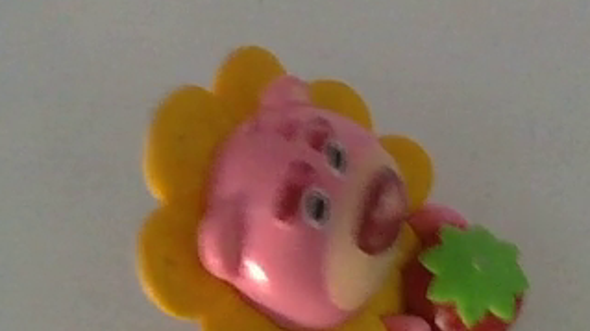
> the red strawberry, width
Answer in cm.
2 centimeters
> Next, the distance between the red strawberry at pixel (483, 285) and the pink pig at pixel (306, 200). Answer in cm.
4 centimeters
